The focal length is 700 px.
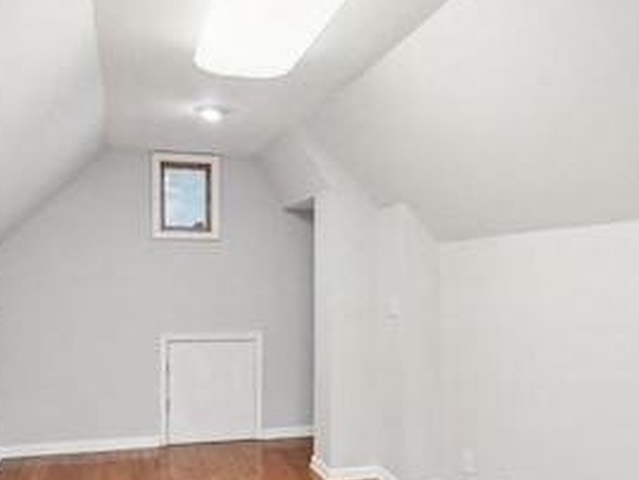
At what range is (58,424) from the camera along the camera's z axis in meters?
5.08

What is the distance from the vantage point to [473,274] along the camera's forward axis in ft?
12.7

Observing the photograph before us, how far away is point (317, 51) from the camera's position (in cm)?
291

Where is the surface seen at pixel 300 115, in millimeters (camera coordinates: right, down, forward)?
(-114, -710, 4044)

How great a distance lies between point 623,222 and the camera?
2.81 m

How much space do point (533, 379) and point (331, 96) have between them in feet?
5.69

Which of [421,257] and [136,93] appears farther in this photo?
[421,257]

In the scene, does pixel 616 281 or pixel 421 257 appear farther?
pixel 421 257

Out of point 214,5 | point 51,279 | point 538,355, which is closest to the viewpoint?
point 214,5

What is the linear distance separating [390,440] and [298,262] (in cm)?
183

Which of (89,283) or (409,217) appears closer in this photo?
(409,217)

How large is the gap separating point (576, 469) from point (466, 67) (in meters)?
1.79

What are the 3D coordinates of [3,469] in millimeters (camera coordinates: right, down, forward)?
(-2200, 1600, 4733)

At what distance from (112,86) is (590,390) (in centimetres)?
265

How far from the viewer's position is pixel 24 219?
4942mm

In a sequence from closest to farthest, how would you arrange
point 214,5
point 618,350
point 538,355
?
point 214,5 → point 618,350 → point 538,355

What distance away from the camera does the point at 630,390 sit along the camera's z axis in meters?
2.75

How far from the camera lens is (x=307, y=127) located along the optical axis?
168 inches

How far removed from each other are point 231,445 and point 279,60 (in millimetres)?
3812

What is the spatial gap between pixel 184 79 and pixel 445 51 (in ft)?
4.33

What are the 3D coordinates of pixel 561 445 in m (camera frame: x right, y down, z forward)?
(1.09, 0.94, 3.14)

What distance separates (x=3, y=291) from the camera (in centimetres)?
496

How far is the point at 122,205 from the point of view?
17.3 feet
